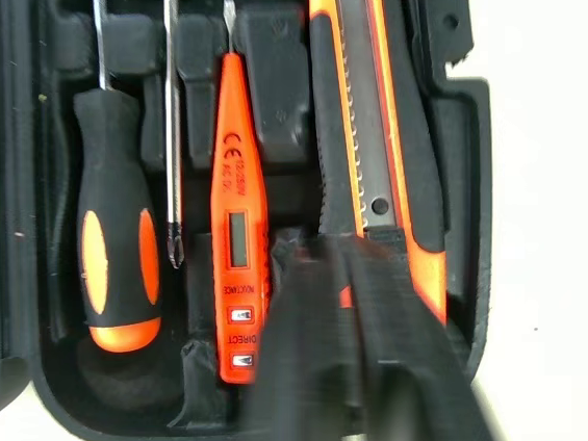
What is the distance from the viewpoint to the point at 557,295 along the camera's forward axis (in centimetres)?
14.9

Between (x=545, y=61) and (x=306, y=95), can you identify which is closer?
(x=306, y=95)

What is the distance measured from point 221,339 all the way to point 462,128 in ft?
0.325

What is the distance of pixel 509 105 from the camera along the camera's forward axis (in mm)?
153

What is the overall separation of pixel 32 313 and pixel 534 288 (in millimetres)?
169

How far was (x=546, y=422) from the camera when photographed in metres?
0.147

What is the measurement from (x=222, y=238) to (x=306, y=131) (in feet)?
0.140

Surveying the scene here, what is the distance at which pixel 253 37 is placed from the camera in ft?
0.430

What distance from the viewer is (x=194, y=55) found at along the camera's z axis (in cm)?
13.2

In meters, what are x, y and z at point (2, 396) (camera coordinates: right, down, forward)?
(-0.090, 0.055, 0.127)

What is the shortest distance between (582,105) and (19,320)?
208mm

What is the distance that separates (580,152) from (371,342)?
0.458ft

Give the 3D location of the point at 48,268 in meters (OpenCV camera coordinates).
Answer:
(-0.076, 0.015, 0.128)

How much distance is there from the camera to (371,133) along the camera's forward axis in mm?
125

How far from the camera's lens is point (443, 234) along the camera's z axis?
0.404 feet

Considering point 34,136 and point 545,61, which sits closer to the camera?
point 34,136

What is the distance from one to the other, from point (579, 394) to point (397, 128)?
4.79 inches

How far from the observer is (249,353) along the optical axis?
122mm

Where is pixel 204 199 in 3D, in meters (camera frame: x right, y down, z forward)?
(-0.030, -0.007, 0.138)

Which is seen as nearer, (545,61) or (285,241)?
(285,241)

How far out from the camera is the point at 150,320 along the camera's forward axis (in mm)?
126
